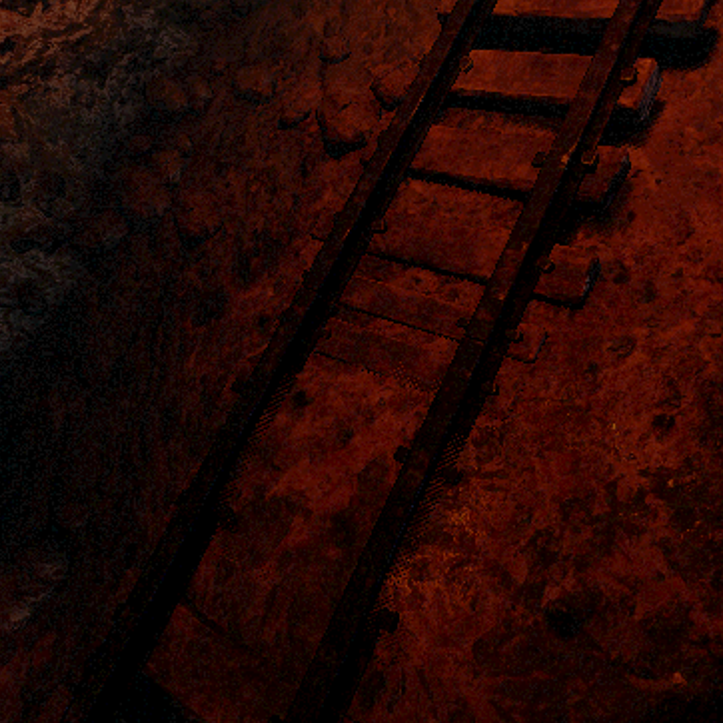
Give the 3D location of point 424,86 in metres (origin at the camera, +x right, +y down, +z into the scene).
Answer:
(0.27, -1.13, 2.56)

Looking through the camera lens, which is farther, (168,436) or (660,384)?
(168,436)

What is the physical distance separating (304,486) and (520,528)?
0.75 m

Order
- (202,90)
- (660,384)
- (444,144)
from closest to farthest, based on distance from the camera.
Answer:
(660,384)
(444,144)
(202,90)

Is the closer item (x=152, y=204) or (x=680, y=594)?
(x=680, y=594)

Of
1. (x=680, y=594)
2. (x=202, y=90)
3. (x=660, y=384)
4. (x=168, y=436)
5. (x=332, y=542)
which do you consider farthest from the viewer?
(x=202, y=90)

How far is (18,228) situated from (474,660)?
3.07 meters

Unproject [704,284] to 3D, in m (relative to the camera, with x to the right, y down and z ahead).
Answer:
(1.12, -0.25, 1.94)

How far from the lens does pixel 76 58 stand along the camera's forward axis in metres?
3.74

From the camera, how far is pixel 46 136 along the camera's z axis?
3.67 metres

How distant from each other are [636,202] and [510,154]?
50cm

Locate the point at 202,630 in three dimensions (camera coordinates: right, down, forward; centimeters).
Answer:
(-49, 86, 218)

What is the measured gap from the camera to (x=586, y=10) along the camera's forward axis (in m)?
2.43

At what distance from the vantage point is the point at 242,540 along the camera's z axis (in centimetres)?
224

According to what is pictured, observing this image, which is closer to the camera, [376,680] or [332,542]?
[376,680]

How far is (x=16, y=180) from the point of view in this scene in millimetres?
3477

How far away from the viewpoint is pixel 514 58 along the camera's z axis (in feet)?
8.24

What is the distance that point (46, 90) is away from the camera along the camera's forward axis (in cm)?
369

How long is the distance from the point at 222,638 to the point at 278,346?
97cm

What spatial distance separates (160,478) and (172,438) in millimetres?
159

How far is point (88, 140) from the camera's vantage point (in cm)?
389

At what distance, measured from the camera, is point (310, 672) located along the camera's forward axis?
1.86 m

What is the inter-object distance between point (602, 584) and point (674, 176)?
1438 mm
